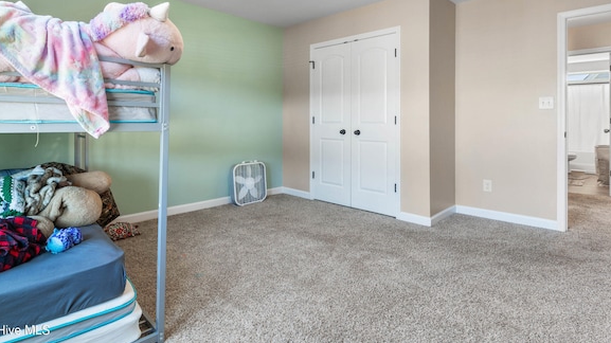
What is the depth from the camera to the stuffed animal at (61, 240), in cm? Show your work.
Opposite edges: (45, 246), (82, 235)
Physical span across the line of sight ~ 18.1 cm
Apparent span = sqrt((82 - 45)**2 + (246 - 235)**2) = 39 px
Focal length ~ 350 px
Depth = focal length * physical span / apparent span = 350 * 18.1 / 39 = 162.4 cm
